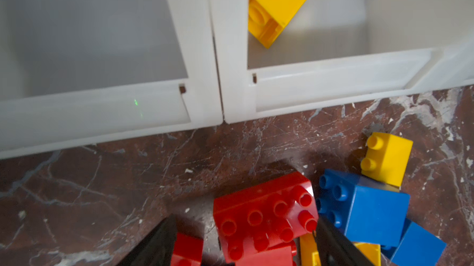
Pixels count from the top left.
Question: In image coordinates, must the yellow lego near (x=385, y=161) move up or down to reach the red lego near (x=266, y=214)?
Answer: down

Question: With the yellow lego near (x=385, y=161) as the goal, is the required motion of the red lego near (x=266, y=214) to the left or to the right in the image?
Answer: right

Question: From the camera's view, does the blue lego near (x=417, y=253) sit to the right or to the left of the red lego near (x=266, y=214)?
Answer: right

